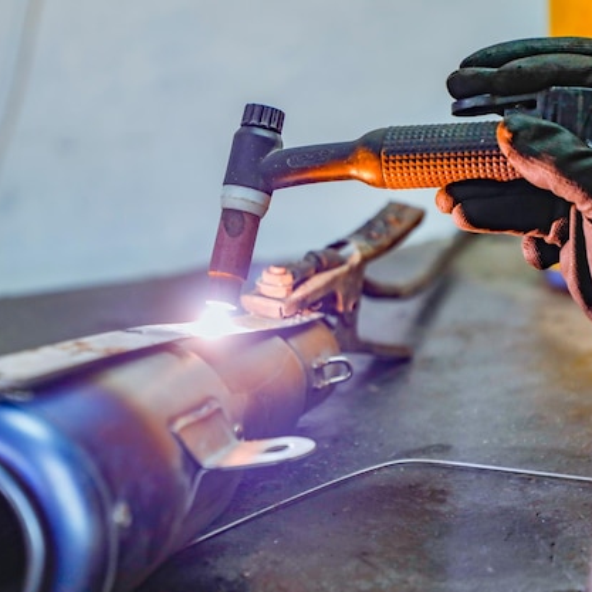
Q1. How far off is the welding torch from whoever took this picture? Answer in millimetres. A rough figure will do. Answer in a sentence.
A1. The estimated depth of the welding torch from the camera is 627 millimetres.

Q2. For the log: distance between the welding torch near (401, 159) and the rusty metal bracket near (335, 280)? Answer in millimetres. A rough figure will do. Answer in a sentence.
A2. The direct distance between the welding torch near (401, 159) and the rusty metal bracket near (335, 280) works out to 169 millimetres.

